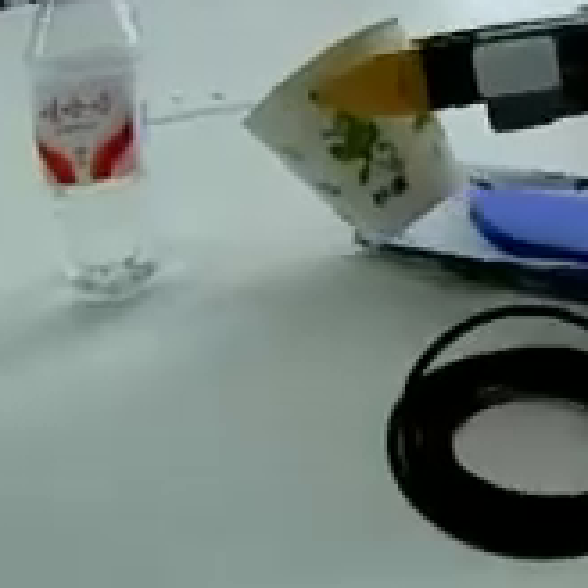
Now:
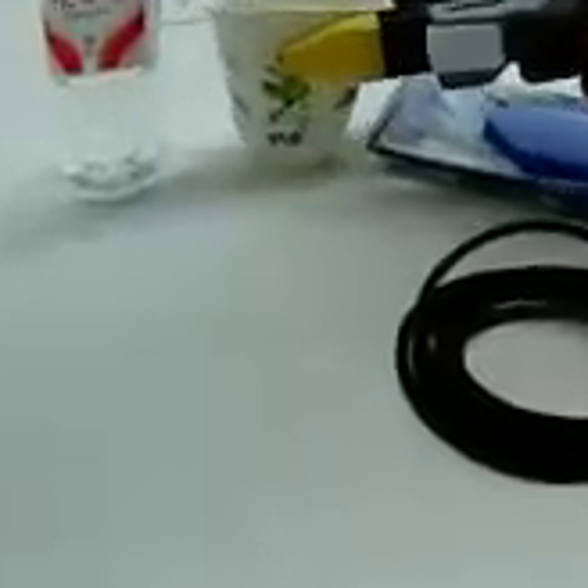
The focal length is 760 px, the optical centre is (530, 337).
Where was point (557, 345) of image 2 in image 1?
[542, 425]
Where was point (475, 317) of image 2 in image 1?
[461, 403]
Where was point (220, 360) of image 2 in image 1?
[221, 455]
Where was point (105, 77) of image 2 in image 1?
[98, 186]
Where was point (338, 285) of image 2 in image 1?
[331, 377]
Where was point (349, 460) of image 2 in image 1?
[346, 547]
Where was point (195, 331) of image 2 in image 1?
[197, 429]
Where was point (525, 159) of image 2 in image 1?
[507, 241]
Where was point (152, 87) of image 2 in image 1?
[145, 192]
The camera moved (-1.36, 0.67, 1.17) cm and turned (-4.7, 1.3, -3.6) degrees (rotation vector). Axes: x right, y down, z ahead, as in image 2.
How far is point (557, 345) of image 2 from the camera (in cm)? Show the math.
Same point in image 1: (542, 425)
Lens distortion: small
Without the rotation = (542, 425) rotated by (4.7, -1.3, 3.6) degrees = (521, 362)
Shift in x = 521 − 557 = -36 px
Pixels from centre = 521 − 530 = -9 px
Depth = (focal length × move right − pixels from centre × move ahead) / shift = (760 × (-1.36) − (-9) × 1.17) / (-36) = (-1033.6 − (-10.53)) / (-36) = -1023.07 / (-36) = 28.4 cm
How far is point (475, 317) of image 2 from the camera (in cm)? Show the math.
Same point in image 1: (461, 403)
Lens distortion: small
Without the rotation = (461, 403) rotated by (4.7, -1.3, 3.6) degrees = (442, 336)
Shift in x = 442 − 475 = -33 px
Pixels from centre = 442 − 530 = -88 px
Depth = (focal length × move right − pixels from centre × move ahead) / shift = (760 × (-1.36) − (-88) × 1.17) / (-33) = (-1033.6 − (-102.96)) / (-33) = -930.64 / (-33) = 28.2 cm
